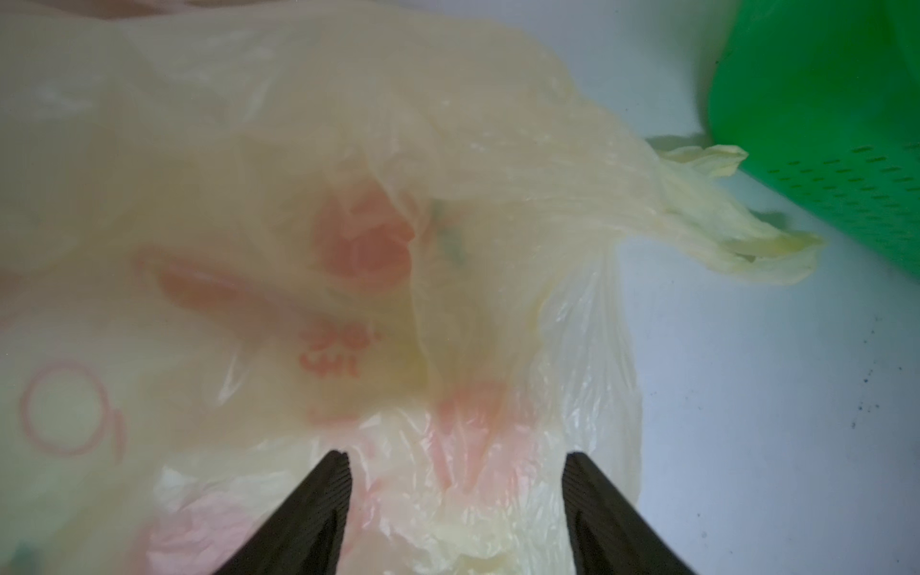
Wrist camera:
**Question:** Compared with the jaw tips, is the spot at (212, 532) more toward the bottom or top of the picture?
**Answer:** bottom

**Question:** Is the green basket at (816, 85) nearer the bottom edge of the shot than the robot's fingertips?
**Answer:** no

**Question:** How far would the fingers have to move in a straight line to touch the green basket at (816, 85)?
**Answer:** 183 mm

